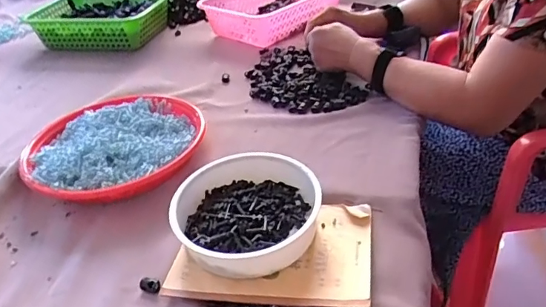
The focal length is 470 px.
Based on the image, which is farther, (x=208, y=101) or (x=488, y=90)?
(x=208, y=101)

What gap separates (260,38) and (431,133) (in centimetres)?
39.1

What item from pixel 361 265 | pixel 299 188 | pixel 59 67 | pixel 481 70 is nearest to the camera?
pixel 361 265

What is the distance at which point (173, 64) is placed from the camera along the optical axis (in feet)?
3.296

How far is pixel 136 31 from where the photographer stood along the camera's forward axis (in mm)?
982

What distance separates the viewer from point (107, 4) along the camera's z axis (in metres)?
1.136

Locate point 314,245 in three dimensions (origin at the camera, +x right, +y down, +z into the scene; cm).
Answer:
(4.6, 10.0, 51.2)

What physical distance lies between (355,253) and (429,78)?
0.313 m

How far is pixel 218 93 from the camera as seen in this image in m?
0.814

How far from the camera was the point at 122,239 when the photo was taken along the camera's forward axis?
1.823ft

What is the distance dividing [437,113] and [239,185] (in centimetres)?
32.8

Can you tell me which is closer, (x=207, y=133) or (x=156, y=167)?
(x=156, y=167)

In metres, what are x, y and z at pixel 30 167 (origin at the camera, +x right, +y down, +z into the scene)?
(-0.321, 0.018, 0.626)

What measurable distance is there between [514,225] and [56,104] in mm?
850

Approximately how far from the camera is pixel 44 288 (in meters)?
0.517

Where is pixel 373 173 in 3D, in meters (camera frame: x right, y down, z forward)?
(0.128, 0.026, 0.600)

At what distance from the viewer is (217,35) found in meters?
1.045

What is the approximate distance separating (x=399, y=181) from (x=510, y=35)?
24.4cm

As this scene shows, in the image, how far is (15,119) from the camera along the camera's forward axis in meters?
0.822

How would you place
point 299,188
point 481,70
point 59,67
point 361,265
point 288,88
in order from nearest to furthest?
point 361,265 → point 299,188 → point 481,70 → point 288,88 → point 59,67

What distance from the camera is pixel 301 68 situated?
87.2cm

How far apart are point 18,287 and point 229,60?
58.3 centimetres
